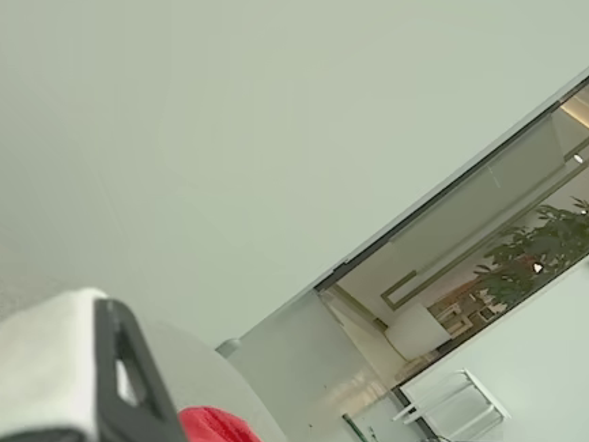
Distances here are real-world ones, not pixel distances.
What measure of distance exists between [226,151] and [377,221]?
0.410 meters

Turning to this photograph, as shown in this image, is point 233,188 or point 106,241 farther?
point 233,188

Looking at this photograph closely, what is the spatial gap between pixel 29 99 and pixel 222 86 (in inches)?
10.04

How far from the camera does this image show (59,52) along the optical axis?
703 mm

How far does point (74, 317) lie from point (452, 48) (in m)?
1.050

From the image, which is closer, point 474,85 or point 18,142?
point 18,142

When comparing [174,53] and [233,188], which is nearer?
[174,53]

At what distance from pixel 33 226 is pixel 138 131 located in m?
0.188

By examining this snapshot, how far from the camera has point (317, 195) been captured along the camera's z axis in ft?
3.768

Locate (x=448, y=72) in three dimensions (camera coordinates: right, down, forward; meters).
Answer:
(0.210, -0.214, 1.114)

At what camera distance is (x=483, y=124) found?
4.133ft

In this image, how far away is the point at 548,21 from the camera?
1160mm

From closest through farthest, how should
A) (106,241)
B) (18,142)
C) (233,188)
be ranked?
(18,142) → (106,241) → (233,188)

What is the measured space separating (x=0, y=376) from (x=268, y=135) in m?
0.920

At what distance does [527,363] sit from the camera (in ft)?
12.977

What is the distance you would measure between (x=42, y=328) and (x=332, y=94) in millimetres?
936

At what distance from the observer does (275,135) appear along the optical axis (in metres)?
0.995

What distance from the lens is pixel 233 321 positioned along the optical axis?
128.6 cm

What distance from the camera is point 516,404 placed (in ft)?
12.865

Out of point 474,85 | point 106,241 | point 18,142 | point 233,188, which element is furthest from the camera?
point 474,85

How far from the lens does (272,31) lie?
0.864 meters

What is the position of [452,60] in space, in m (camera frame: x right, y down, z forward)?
(0.212, -0.227, 1.097)

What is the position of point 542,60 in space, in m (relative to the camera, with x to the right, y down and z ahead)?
(0.364, -0.245, 1.227)
